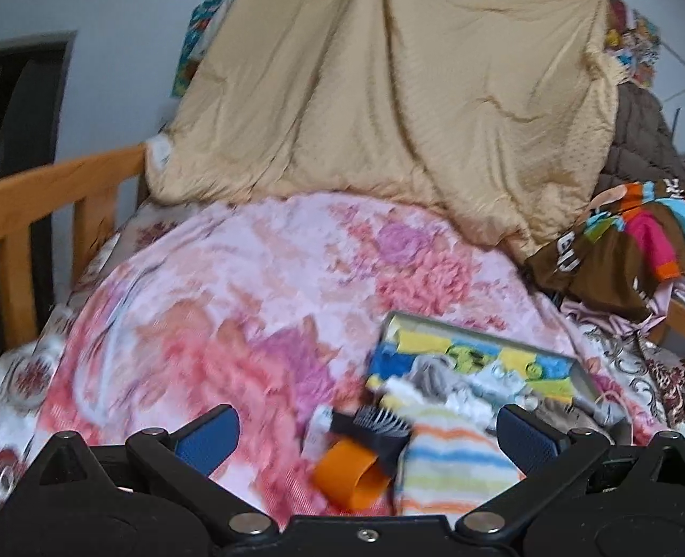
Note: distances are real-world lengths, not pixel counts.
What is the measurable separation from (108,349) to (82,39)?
4.814ft

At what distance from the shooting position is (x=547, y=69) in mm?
1075

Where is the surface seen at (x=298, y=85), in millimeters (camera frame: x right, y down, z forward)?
(-126, -536, 1015)

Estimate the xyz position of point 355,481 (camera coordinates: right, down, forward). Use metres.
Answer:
(0.008, 0.153, 0.276)

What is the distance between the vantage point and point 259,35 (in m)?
1.049

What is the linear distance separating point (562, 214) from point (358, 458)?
88.1cm

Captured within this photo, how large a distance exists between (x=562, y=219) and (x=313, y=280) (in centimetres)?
65.7

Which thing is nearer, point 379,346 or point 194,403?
point 194,403

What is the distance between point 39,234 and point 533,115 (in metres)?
1.818

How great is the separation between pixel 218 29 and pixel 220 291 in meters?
1.025

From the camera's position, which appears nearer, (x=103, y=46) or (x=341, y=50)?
(x=341, y=50)

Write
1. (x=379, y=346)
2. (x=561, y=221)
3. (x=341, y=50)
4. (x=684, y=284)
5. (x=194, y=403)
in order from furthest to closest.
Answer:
(x=341, y=50), (x=561, y=221), (x=684, y=284), (x=379, y=346), (x=194, y=403)

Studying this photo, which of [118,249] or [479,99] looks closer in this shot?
[118,249]

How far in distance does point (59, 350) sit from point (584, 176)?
1122 millimetres

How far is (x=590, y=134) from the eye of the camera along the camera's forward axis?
2.865ft

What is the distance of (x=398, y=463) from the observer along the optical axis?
30.3 cm

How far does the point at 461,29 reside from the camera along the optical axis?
1094 mm

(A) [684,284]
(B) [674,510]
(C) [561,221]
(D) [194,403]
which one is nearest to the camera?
(B) [674,510]

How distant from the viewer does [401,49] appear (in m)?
1.046

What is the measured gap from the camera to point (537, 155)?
3.330 feet

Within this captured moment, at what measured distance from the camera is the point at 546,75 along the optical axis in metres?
1.070

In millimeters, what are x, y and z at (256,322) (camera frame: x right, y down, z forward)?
(-102, 51, 465)

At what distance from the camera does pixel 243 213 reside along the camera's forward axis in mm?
659
